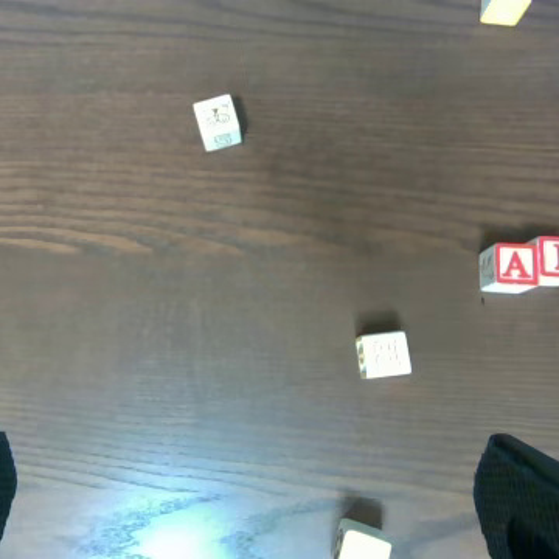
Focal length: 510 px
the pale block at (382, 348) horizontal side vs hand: right
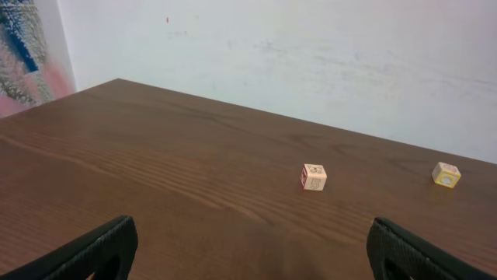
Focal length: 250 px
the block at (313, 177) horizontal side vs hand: right
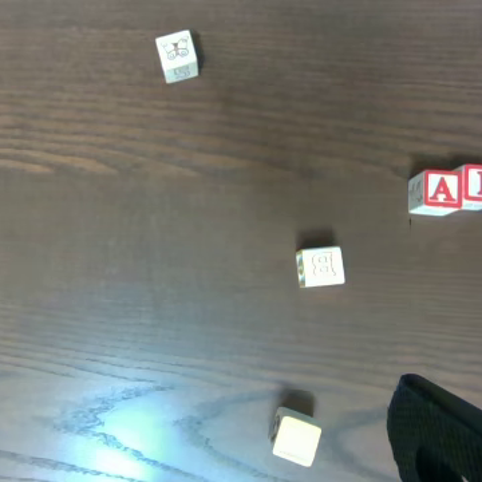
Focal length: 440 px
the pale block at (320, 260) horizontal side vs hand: right
